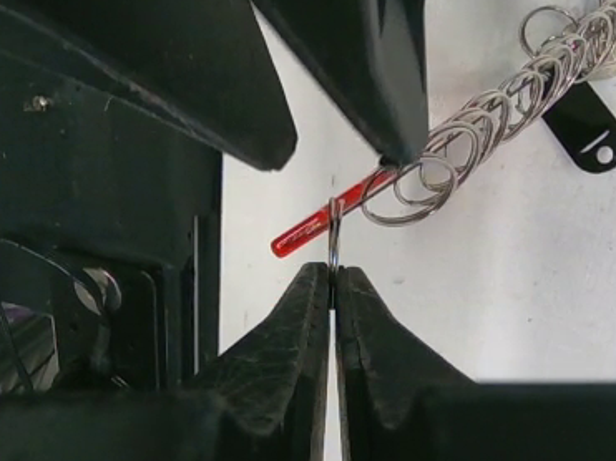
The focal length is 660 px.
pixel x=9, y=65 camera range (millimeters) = 336
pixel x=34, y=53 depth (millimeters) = 94
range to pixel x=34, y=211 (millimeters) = 372
